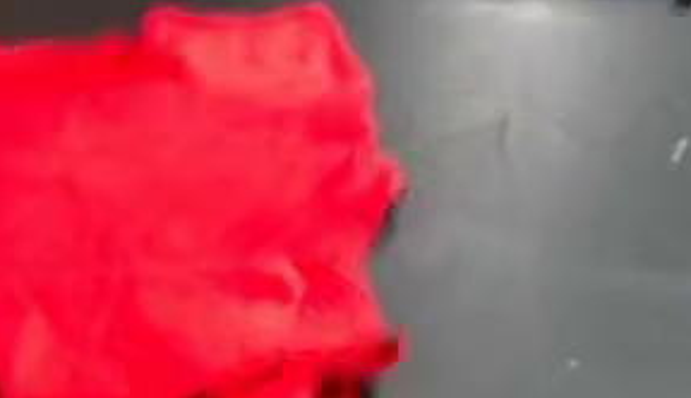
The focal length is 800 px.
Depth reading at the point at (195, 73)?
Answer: Somewhere near 513 millimetres.
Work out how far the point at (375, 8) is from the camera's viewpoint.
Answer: 667 millimetres.
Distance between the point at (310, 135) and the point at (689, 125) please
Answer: About 244 millimetres, straight-line.
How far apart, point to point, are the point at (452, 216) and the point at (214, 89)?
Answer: ~179 millimetres
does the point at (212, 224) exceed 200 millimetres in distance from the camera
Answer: Yes.
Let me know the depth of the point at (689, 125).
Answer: 521 millimetres from the camera.
